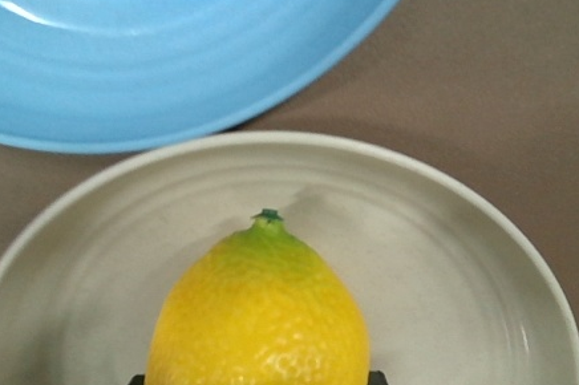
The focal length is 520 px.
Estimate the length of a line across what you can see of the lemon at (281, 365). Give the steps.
True size ≈ 5.5 cm
Endpoints: (148, 365), (368, 365)
Size in the image = 368 − 148 = 220 px
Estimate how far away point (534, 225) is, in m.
0.165
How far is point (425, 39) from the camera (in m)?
0.147
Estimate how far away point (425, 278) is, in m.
0.159
